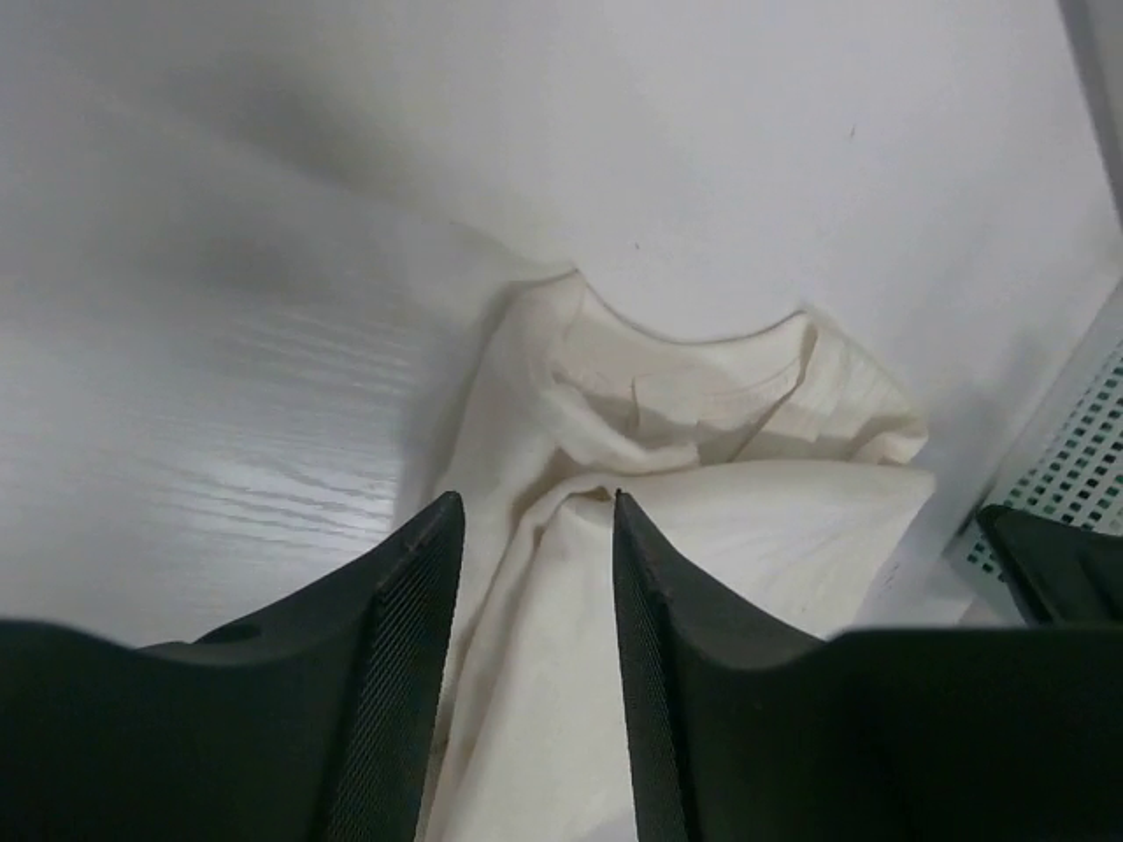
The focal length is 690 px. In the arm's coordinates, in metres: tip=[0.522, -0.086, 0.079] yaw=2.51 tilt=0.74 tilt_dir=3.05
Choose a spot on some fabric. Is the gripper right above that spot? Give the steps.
Fabric: pixel (762, 446)
Spot straight below the gripper: (408, 402)
Error right in the image ≈ 0.166 m
Error up in the image ≈ -0.074 m
Image right, in the arm's axes = (cos(yaw), sin(yaw)) = (cos(2.51), sin(2.51)) = (-0.807, 0.590)
Image up, in the arm's axes = (-sin(yaw), cos(yaw)) = (-0.590, -0.807)
Move = error right × image right + error up × image up = 0.166 × (-0.807, 0.590) + (-0.074) × (-0.590, -0.807) = (-0.090, 0.158) m
New position = tip + move = (0.522, -0.086) + (-0.090, 0.158) = (0.432, 0.072) m
Length of the move = √((-0.090)² + 0.158²) = 0.182 m
Lined up (within 0.02 m)? 0.182 ≥ 0.02, so no
